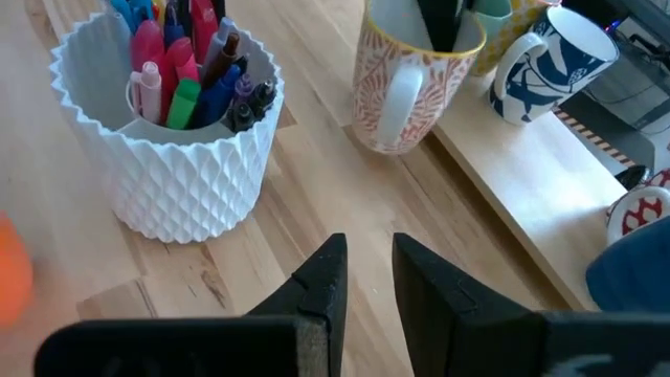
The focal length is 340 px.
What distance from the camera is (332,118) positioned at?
1.250ft

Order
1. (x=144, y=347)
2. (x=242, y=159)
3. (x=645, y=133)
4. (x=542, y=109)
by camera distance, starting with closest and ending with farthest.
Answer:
(x=144, y=347) < (x=242, y=159) < (x=542, y=109) < (x=645, y=133)

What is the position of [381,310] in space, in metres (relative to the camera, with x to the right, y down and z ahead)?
(0.034, 0.102, 0.286)

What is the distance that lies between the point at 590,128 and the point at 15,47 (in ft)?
9.810

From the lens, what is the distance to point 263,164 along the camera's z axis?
0.237 m

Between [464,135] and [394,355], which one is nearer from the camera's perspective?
[394,355]

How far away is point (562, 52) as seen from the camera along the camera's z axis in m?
0.321

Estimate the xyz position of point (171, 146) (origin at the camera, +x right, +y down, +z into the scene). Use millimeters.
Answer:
(-83, -21, 164)

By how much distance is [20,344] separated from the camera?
20.4 centimetres

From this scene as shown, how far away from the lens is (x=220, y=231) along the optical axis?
263 millimetres

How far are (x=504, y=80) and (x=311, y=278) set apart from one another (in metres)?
0.372

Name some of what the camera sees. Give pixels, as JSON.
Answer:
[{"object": "pen cup", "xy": [173, 136]}]

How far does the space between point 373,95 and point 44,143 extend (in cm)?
26.4

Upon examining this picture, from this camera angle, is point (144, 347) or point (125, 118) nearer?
point (144, 347)

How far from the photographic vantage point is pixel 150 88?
0.162 metres

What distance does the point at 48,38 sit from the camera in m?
0.318

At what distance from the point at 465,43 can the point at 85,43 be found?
25.5 centimetres

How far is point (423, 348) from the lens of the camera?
79 mm
